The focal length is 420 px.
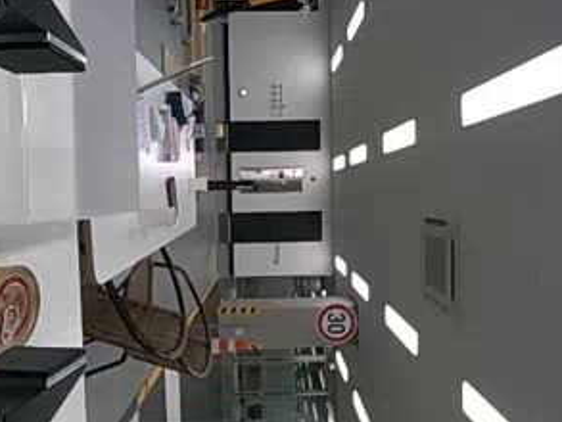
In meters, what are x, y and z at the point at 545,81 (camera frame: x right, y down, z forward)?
(1.533, -0.752, 2.391)

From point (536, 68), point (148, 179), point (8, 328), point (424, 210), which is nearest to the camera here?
point (8, 328)

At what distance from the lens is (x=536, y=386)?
8.411ft

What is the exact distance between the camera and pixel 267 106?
905.0 cm

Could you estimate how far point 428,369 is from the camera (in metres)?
4.222

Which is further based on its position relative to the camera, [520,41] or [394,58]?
[394,58]

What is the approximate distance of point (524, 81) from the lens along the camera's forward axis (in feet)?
8.504

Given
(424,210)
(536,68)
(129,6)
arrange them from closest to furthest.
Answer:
(129,6)
(536,68)
(424,210)

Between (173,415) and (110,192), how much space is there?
436.0 cm

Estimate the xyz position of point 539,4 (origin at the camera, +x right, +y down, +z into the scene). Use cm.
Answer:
(153.1, -122.2, 243.3)

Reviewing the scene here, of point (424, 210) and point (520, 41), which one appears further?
point (424, 210)

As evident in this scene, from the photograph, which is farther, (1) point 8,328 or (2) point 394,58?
(2) point 394,58

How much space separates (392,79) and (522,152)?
2851 mm

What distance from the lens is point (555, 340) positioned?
2371 mm

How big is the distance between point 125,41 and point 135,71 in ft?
0.140

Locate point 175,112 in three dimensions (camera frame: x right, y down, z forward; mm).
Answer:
(-389, -366, 1532)

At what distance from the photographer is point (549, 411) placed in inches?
95.88

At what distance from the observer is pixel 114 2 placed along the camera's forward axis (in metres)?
0.543

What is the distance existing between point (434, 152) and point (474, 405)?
7.316ft

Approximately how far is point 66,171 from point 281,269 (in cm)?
928.7

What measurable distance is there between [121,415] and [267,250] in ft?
22.370

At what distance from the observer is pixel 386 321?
559.8cm

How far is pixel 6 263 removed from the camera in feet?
1.344
